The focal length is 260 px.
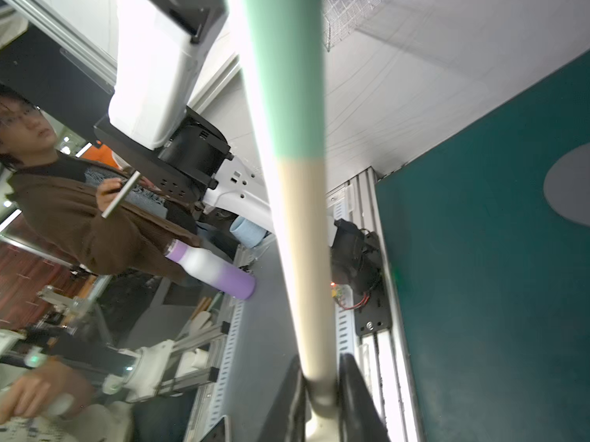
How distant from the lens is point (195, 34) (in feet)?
0.671

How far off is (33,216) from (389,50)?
3.352ft

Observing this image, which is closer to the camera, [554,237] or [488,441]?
[488,441]

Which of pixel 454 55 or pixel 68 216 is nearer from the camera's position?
pixel 454 55

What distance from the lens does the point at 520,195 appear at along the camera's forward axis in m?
0.394

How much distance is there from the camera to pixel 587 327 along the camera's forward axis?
0.269 m

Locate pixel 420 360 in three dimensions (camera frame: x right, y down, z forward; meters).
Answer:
(0.189, 0.195, 0.377)

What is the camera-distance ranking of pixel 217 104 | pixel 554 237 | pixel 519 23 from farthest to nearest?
pixel 217 104, pixel 519 23, pixel 554 237

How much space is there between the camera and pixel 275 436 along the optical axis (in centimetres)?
6.6

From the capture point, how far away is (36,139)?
814 millimetres

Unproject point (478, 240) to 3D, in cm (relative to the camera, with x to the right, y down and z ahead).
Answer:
(30.2, 3.0, 40.5)

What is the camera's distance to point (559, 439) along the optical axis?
0.246m

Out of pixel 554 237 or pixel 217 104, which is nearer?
pixel 554 237

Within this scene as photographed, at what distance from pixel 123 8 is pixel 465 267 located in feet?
1.626

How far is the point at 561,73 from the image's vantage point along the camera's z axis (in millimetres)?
450

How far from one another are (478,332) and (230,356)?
0.581 m

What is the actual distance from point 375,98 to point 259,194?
0.361m

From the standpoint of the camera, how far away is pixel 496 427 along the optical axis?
0.284m

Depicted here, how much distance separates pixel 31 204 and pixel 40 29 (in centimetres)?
44.6

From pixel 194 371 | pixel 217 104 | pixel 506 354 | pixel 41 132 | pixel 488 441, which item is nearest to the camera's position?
pixel 488 441

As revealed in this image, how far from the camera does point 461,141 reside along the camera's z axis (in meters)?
0.536

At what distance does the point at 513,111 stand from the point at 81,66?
36.53 inches

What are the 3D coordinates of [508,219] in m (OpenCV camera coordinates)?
(0.341, -0.002, 0.388)
